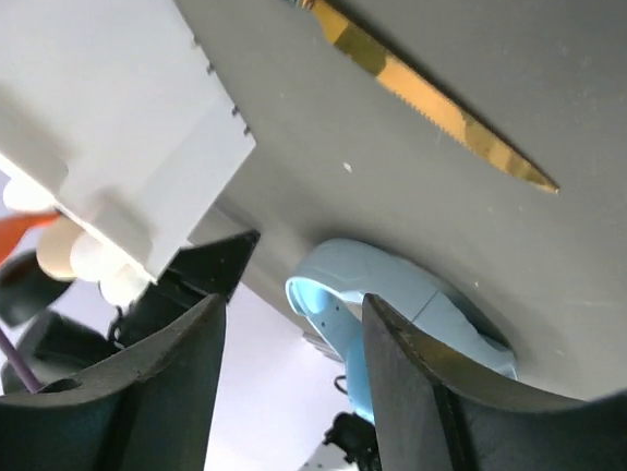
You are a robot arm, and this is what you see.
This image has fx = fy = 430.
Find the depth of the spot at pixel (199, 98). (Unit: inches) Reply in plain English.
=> Measured from the camera, the spot at pixel (199, 98) is 9.1 inches away.
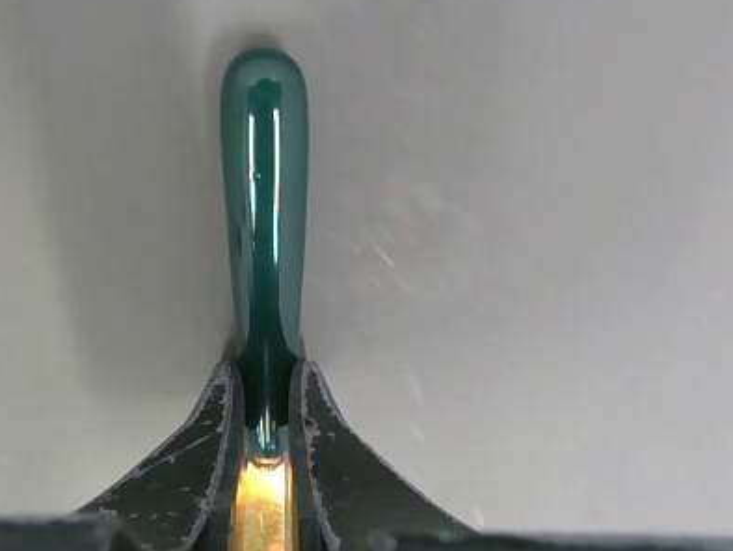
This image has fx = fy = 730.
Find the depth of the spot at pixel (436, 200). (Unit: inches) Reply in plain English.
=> Measured from the camera, the spot at pixel (436, 200) is 5.4 inches away.
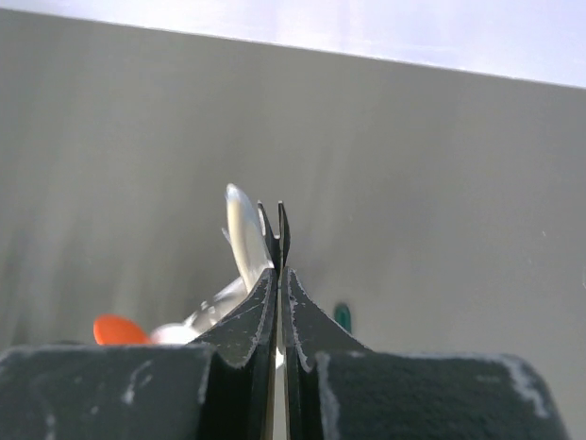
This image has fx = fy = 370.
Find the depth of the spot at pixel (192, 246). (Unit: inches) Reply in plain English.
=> Measured from the camera, the spot at pixel (192, 246) is 14.2 inches away.
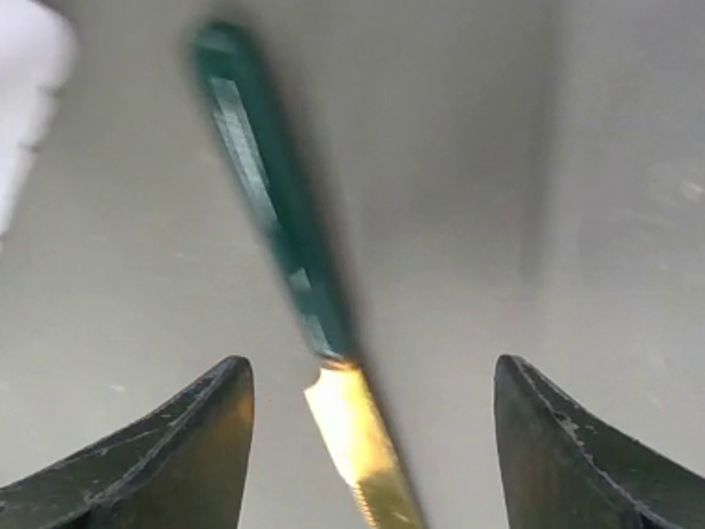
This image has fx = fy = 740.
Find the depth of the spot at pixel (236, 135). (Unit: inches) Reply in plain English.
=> Measured from the camera, the spot at pixel (236, 135) is 6.2 inches away.
